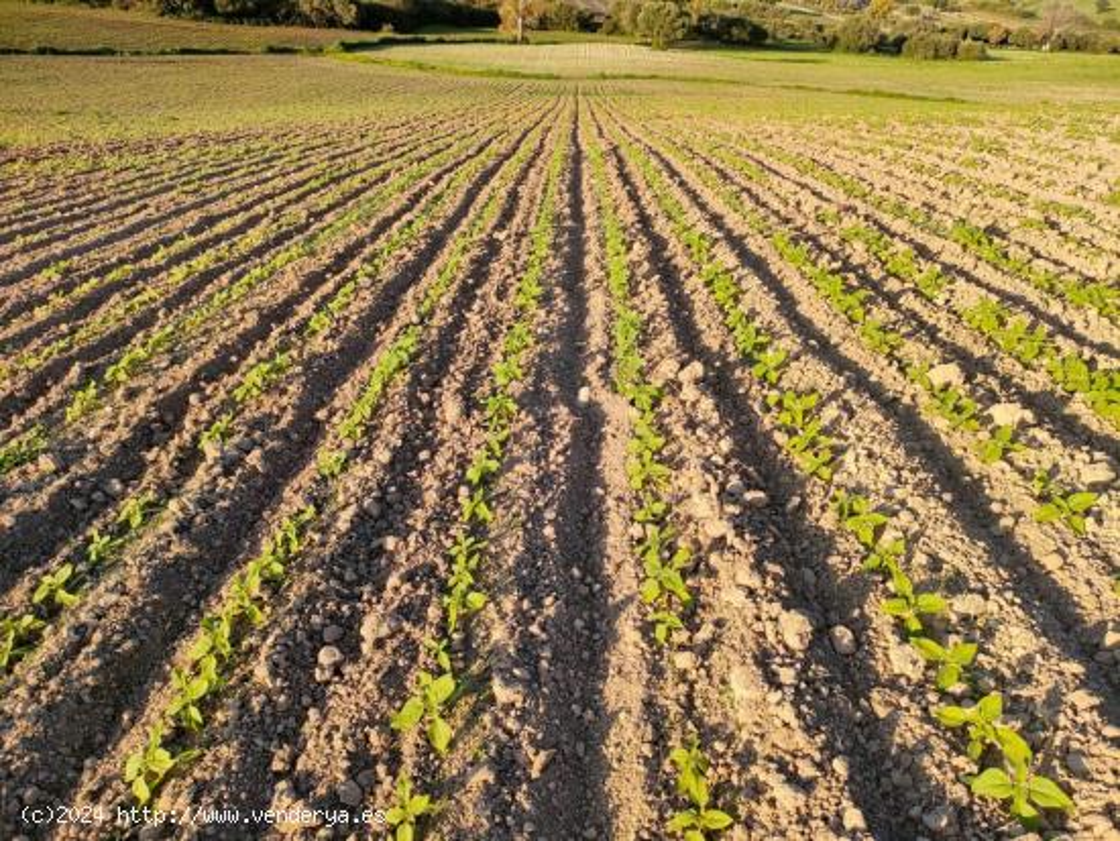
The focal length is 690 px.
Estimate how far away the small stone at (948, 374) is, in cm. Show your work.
Edges: (927, 377), (964, 373)
Real size ≈ 35.1 cm
Size in pixels = √((964 − 927)² + (377 − 373)²) = 37 px
Distance from the camera = focal length × real size ÷ size in pixels = 690 × 35.1 ÷ 37 = 654.6 cm
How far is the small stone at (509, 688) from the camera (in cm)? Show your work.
Edges: (491, 691), (524, 691)
Real size ≈ 18.9 cm
Size in pixels = 524 − 491 = 33 px
Distance from the camera = focal length × real size ÷ size in pixels = 690 × 18.9 ÷ 33 = 395.2 cm
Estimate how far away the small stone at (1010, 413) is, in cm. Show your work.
Edges: (987, 413), (1033, 415)
Real size ≈ 38.7 cm
Size in pixels = √((1033 − 987)² + (415 − 413)²) = 46 px
Distance from the camera = focal length × real size ÷ size in pixels = 690 × 38.7 ÷ 46 = 580.5 cm
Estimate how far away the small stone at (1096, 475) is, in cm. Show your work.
Edges: (1081, 474), (1116, 474)
Real size ≈ 26.1 cm
Size in pixels = 1116 − 1081 = 35 px
Distance from the camera = focal length × real size ÷ size in pixels = 690 × 26.1 ÷ 35 = 514.5 cm
